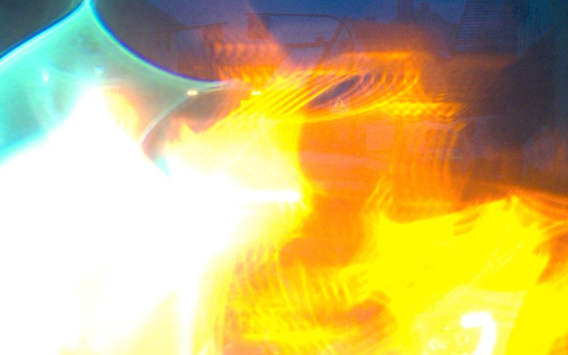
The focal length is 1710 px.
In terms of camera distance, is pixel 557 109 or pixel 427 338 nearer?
pixel 427 338

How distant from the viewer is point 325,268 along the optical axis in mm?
5257

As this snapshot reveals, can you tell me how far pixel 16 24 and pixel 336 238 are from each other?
43.9 meters

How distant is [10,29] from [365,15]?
18520mm

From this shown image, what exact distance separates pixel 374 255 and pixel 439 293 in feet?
0.76

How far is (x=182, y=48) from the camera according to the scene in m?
72.8

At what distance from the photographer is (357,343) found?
524 cm

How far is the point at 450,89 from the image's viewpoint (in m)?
63.8

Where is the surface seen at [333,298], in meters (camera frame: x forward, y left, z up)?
(5.21, -0.15, -0.37)

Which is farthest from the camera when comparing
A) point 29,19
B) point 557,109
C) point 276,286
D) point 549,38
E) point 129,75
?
point 129,75

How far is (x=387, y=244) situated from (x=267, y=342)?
500mm

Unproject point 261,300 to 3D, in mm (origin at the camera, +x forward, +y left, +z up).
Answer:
(5219, 67, -373)

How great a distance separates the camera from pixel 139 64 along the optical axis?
239ft

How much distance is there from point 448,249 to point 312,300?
0.49 meters

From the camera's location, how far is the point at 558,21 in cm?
2779

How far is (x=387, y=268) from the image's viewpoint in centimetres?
532

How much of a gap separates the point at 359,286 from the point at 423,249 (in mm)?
243

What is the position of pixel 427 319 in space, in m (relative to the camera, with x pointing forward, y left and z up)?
(5.28, -0.44, -0.43)

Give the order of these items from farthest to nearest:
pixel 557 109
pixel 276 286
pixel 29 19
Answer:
pixel 29 19 > pixel 557 109 > pixel 276 286

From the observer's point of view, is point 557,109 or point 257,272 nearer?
point 257,272

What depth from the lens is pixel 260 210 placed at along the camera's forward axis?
542 cm

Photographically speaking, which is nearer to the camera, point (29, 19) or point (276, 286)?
point (276, 286)

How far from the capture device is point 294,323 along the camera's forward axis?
5.22 metres
